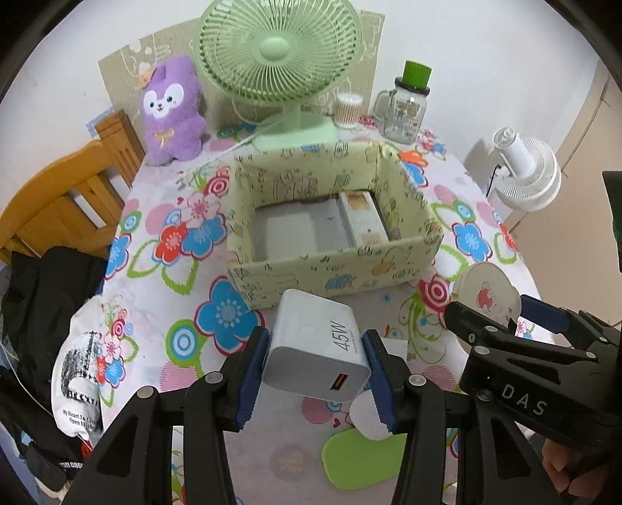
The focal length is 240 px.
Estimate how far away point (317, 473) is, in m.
0.18
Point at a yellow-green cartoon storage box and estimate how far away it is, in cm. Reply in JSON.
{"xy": [320, 171], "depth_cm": 28.2}
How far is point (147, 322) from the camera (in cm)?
24.8
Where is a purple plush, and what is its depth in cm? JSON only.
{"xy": [175, 127], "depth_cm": 32.7}
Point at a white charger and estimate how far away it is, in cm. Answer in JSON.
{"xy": [316, 356], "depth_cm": 9.2}
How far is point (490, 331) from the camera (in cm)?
9.1
